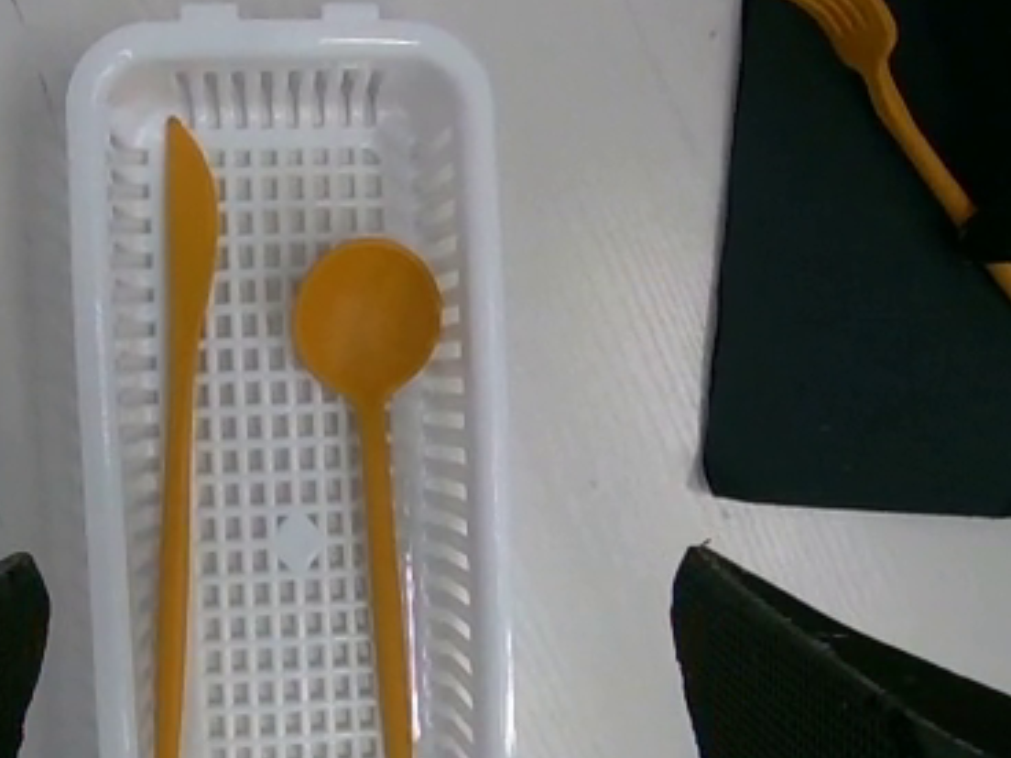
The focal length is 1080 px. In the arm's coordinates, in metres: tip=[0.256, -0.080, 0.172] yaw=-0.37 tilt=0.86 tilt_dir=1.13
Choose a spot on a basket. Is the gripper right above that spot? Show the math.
Basket: pixel (490, 602)
Where the gripper would land: (313, 491)
Offset right in the picture: about 0.045 m
Offset up in the picture: about -0.028 m
Picture right, in the arm's axes = (cos(yaw), sin(yaw)) = (cos(-0.37), sin(-0.37)) = (0.932, -0.362)
Picture up, in the arm's axes = (-sin(yaw), cos(yaw)) = (0.362, 0.932)
Move = offset right * picture right + offset up * picture up = 0.045 * (0.932, -0.362) + (-0.028) * (0.362, 0.932) = (0.032, -0.042) m
Target = tip + move = (0.256, -0.080) + (0.032, -0.042) = (0.288, -0.122) m
Distance to move = sqrt(0.032^2 + (-0.042)^2) = 0.053 m
Lined up (within 0.02 m)? 0.053 >= 0.02, so no
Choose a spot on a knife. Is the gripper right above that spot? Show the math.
Knife: pixel (179, 462)
Where the gripper would land: (313, 491)
Offset right in the picture: about -0.038 m
Offset up in the picture: about 0.009 m
Picture right, in the arm's axes = (cos(yaw), sin(yaw)) = (cos(-0.37), sin(-0.37)) = (0.932, -0.362)
Picture up, in the arm's axes = (-sin(yaw), cos(yaw)) = (0.362, 0.932)
Move = offset right * picture right + offset up * picture up = -0.038 * (0.932, -0.362) + 0.009 * (0.362, 0.932) = (-0.032, 0.022) m
Target = tip + move = (0.256, -0.080) + (-0.032, 0.022) = (0.224, -0.058) m
Distance to move = sqrt((-0.032)^2 + 0.022^2) = 0.039 m
Lined up (within 0.02 m)? 0.039 >= 0.02, so no
